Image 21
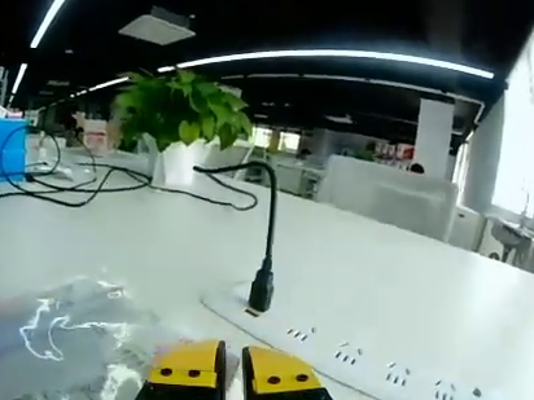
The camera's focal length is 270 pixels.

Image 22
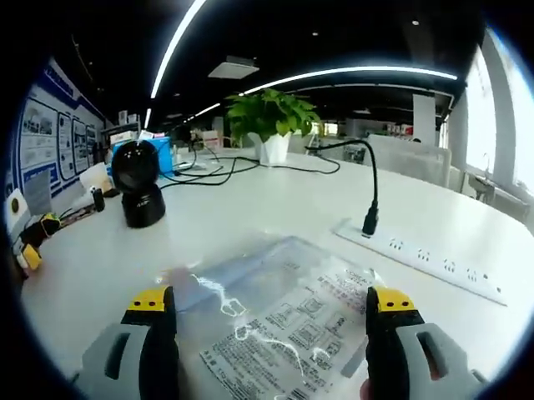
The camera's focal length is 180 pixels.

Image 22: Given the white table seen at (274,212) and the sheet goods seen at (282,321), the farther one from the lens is the white table.
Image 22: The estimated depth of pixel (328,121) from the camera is 184 in.
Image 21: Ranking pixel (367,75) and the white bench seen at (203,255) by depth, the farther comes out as pixel (367,75).
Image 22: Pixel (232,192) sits 15 in from the camera.
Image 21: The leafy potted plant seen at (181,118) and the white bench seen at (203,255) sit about 16 in from each other.
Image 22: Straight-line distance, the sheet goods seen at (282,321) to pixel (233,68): 169 in.
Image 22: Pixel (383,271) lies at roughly 6 in from the camera.
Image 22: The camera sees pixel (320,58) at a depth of 105 in.
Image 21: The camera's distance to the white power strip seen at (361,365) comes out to 6 in.
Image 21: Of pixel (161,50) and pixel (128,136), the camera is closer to pixel (128,136).
